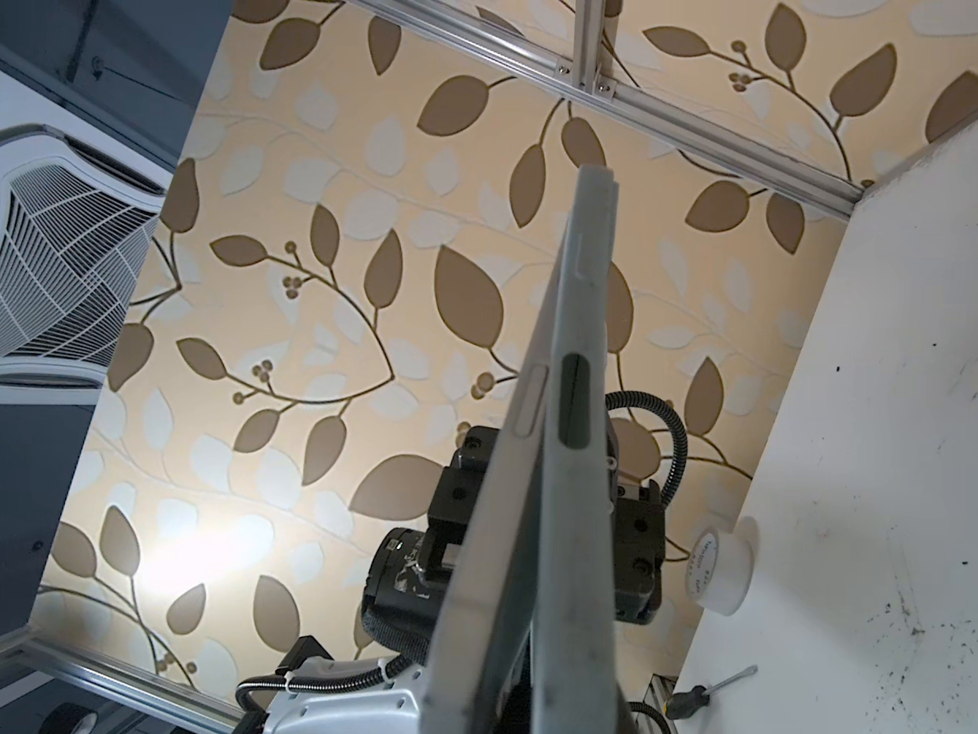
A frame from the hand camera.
Measured from the camera, the screwdriver near (x=700, y=695) is 58 centimeters away.
A grasp on the tape roll near (x=722, y=564) requires a jaw opening of about 8 centimeters.
From the lens, the tape roll near (x=722, y=564) is about 59 centimeters away.
